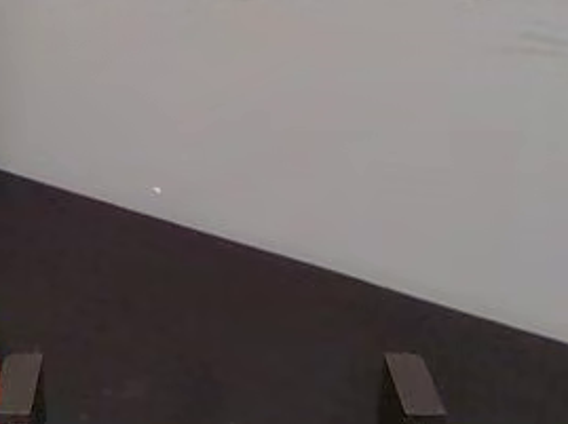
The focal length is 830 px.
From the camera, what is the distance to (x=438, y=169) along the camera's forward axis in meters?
0.437

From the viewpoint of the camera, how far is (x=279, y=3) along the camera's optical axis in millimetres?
425

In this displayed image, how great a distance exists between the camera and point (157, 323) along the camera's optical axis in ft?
1.372

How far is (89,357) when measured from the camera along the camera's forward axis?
390 mm

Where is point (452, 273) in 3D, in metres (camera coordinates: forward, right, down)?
(0.460, 0.088, 0.032)

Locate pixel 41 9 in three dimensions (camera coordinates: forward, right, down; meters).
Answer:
(0.475, -0.144, -0.121)

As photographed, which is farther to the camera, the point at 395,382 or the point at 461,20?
the point at 461,20

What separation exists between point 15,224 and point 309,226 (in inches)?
6.76

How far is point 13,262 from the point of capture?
44.8 centimetres

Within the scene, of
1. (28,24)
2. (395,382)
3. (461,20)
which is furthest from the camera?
(28,24)

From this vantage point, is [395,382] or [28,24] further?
[28,24]

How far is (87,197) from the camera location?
20.49 inches

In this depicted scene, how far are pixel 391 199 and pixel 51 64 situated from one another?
0.216m

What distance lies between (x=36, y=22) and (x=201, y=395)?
24.6 cm

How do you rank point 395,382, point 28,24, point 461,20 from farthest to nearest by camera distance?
point 28,24 → point 461,20 → point 395,382

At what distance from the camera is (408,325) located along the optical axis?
0.444 m

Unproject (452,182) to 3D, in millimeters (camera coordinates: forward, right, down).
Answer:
(437, 85, -16)

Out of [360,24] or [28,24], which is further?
[28,24]

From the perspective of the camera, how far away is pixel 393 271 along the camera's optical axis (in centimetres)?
47.2

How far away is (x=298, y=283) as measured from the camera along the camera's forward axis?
46.4cm

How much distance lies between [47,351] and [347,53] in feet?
0.683

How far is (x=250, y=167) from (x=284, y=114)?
40 mm

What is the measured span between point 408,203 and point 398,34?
3.60 inches
